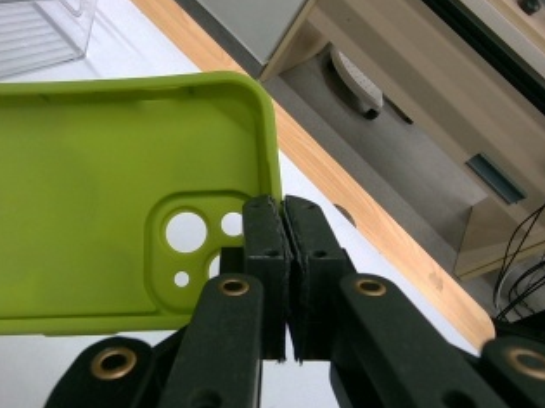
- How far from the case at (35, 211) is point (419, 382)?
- 3.8 in
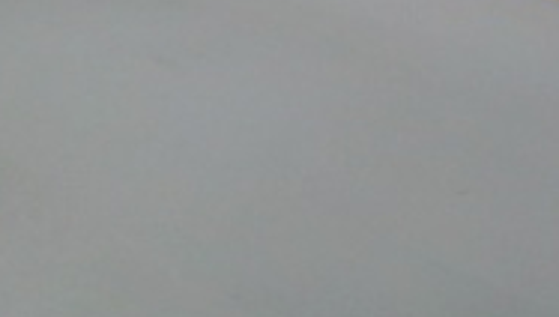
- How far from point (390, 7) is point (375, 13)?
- 0.6 in
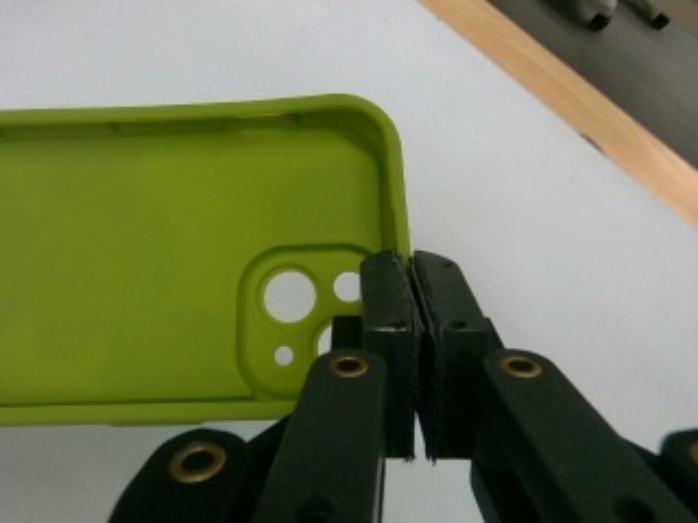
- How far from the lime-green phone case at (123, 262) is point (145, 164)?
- 0.9 in
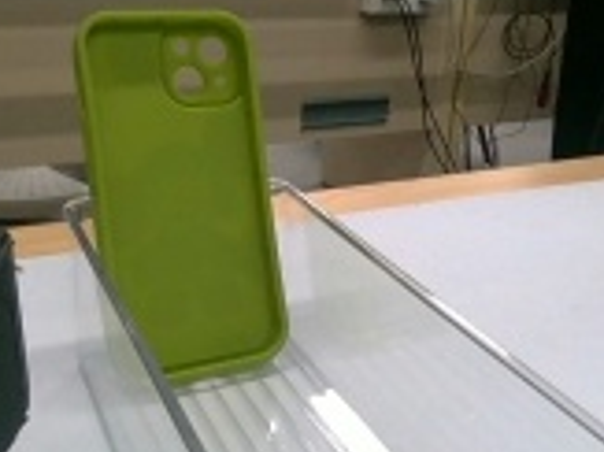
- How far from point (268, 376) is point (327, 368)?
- 1.0 in
